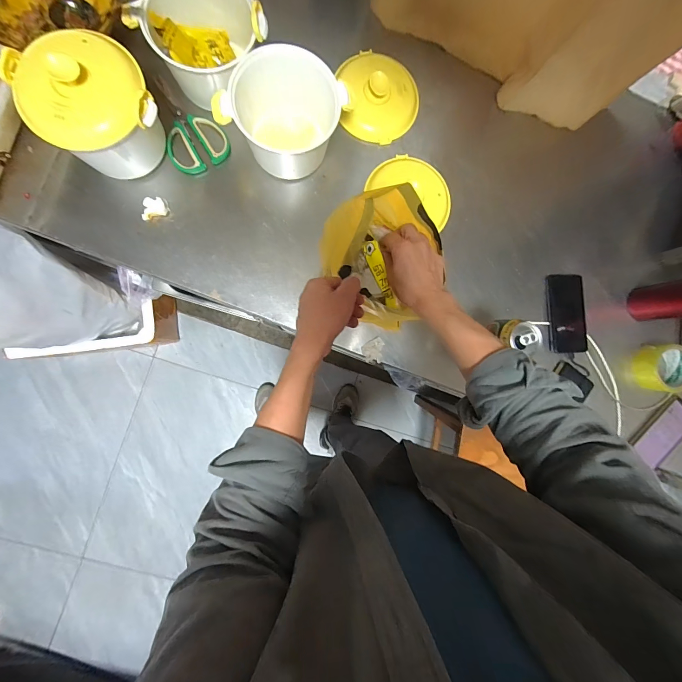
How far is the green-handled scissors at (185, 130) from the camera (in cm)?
59.7
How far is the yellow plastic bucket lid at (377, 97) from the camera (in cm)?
62.6
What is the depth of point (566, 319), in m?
0.669
